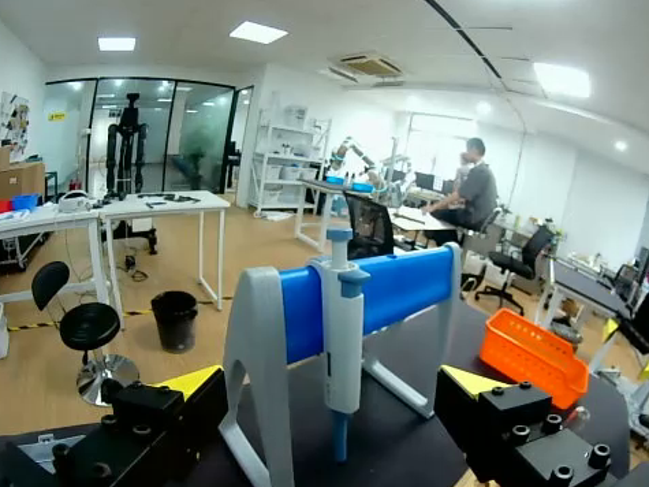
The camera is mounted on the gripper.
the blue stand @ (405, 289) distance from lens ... 285 mm
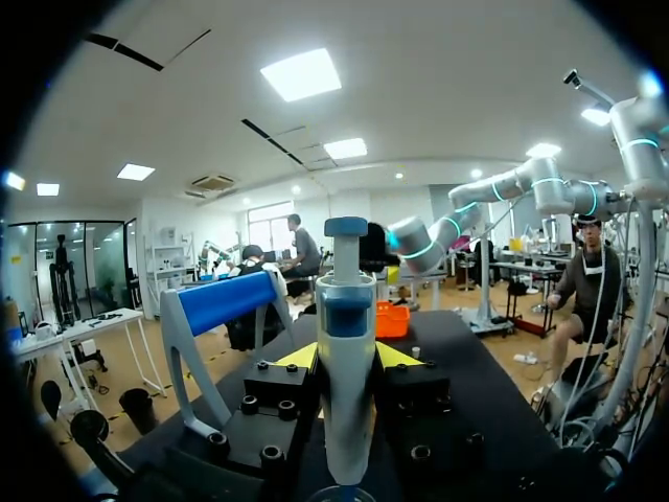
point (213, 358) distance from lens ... 1972 mm
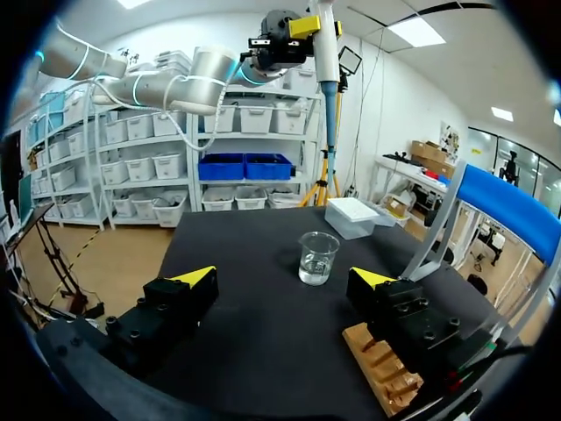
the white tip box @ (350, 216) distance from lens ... 443 mm
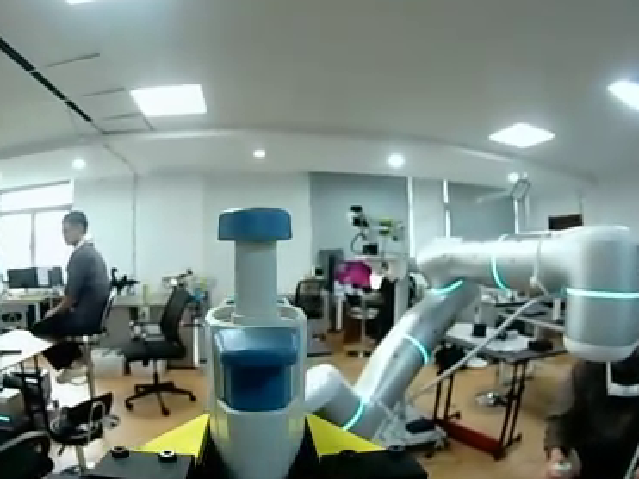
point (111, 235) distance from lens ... 4762 mm
